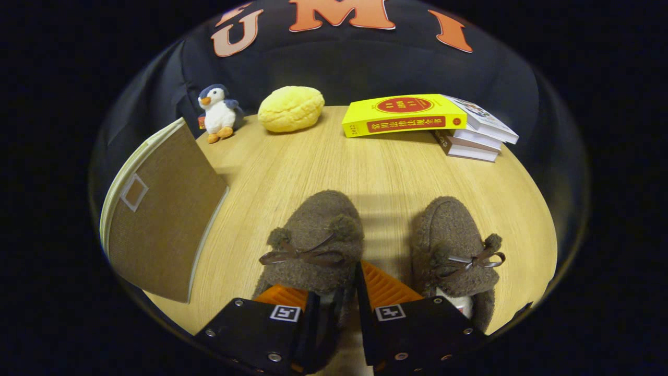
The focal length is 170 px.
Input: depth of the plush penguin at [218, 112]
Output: 366 millimetres
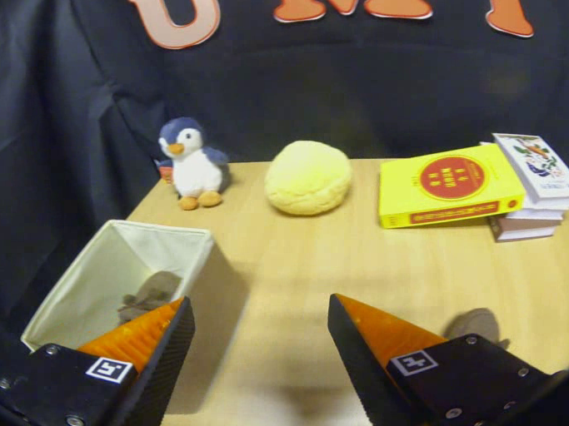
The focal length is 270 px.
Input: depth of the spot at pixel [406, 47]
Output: 454 millimetres
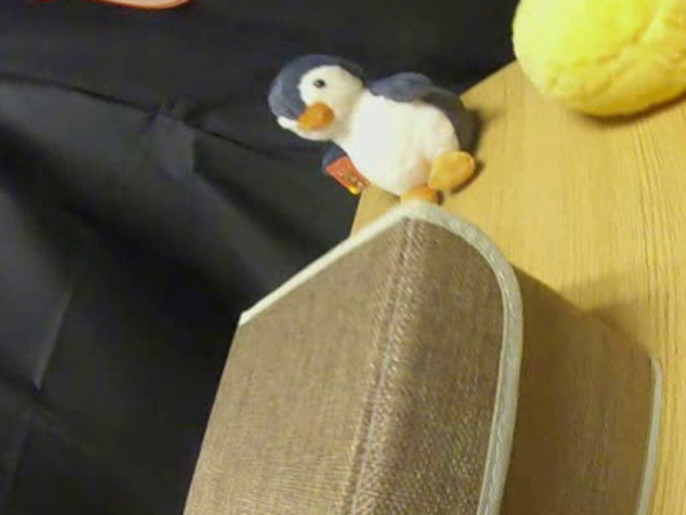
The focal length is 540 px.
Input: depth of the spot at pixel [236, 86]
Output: 893 millimetres
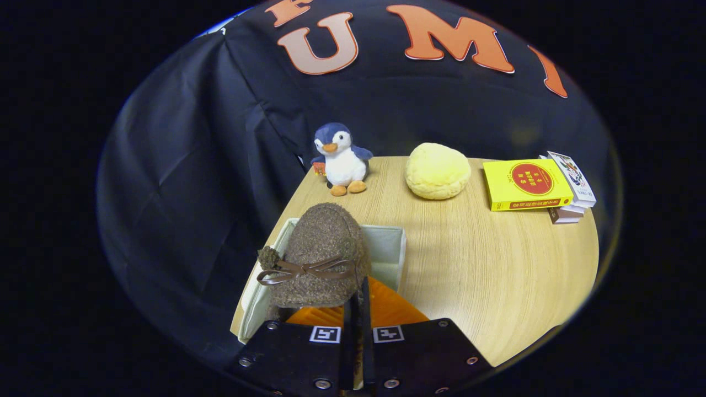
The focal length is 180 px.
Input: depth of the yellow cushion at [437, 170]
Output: 370 millimetres
